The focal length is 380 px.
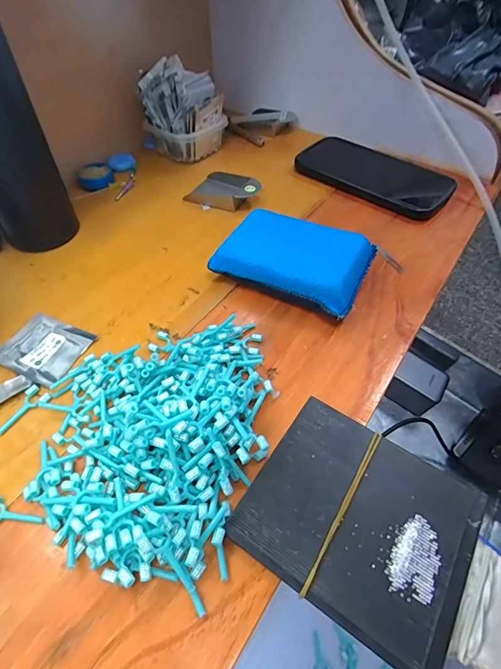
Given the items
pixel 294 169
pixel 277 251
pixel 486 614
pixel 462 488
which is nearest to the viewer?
pixel 486 614

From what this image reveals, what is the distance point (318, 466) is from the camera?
21.2 centimetres

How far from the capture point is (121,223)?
0.368 m

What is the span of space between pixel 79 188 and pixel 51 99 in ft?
0.280

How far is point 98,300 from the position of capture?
0.992 ft

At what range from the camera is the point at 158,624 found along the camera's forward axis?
0.558ft

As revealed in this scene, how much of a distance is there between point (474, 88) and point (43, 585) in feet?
2.136

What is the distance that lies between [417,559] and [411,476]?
41mm

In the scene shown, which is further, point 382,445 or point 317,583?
point 382,445

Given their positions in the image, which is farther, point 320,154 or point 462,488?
point 320,154

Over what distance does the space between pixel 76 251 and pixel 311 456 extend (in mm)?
271

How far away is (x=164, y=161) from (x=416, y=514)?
42.5cm

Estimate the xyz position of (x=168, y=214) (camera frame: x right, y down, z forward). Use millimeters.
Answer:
(-82, -120, 378)

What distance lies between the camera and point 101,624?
17.1 centimetres

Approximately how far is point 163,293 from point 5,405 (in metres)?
0.133

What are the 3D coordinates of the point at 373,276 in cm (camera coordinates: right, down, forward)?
(10.3, -4.8, 31.5)

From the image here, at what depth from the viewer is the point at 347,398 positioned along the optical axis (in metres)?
0.242

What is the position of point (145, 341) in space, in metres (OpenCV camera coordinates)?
(-0.076, 0.005, 0.276)

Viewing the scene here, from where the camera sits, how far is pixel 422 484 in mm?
206

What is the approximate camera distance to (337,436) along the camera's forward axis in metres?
0.224

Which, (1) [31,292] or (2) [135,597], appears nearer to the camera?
(2) [135,597]

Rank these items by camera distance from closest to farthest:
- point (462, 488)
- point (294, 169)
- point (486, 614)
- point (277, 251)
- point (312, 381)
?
point (486, 614)
point (462, 488)
point (312, 381)
point (277, 251)
point (294, 169)

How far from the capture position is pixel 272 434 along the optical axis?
0.226 metres
